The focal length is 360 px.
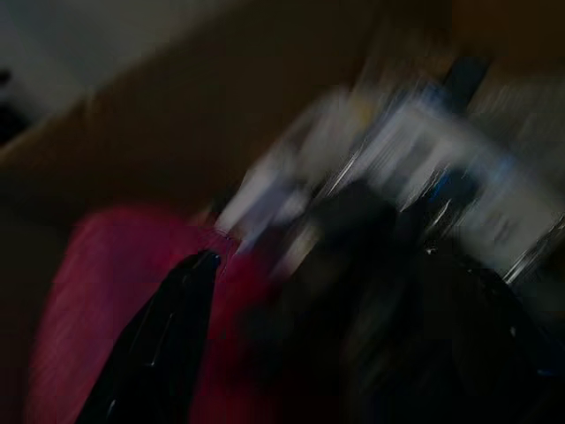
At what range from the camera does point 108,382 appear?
2.60 inches

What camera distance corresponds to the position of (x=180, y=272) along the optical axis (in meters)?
0.091

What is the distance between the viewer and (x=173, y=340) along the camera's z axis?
74 mm

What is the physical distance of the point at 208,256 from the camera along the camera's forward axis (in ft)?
0.347

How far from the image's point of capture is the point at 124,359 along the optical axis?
2.71 inches

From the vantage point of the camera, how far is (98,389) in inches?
2.59

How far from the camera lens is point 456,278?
0.292 ft

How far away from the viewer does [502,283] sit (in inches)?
3.20
